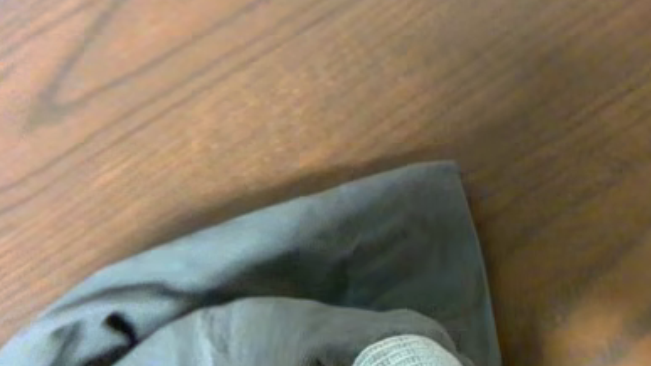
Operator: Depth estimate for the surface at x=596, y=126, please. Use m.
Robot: About 0.185 m
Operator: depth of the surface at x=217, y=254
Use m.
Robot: About 0.223 m
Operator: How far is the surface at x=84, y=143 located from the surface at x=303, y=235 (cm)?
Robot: About 15.2 cm
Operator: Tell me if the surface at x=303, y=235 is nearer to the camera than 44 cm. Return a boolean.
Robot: True
